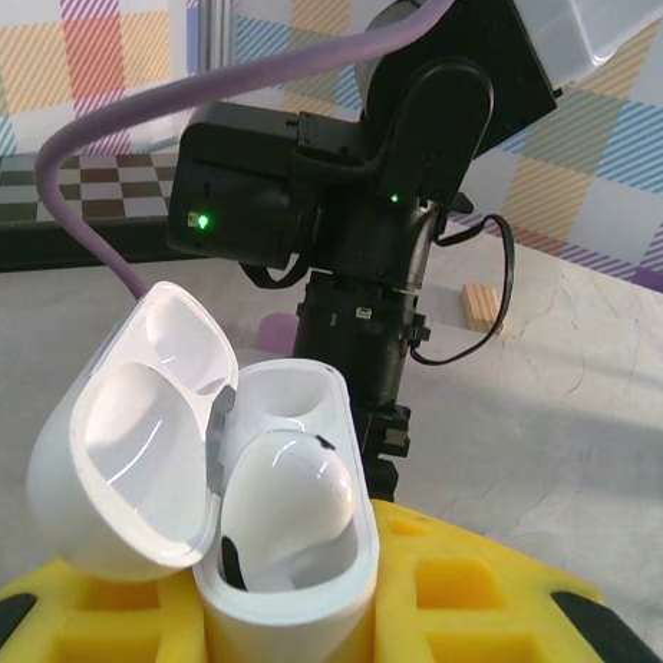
Suppose the picture is spun 180°: on which side of the white earbud @ (x=290, y=498) does the lid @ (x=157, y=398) land, right or left?
(1) right
(2) left
-> 1
After a horizontal flip of the picture, which one should I tell a viewer is the rightmost, the lid or the white earbud @ (x=290, y=498)?
(1) the lid
(2) the white earbud
-> 1
If this image were split down the middle into two tiles, which tile would hold the part of the charging case @ (x=141, y=444), right or left?
(1) right
(2) left
-> 2
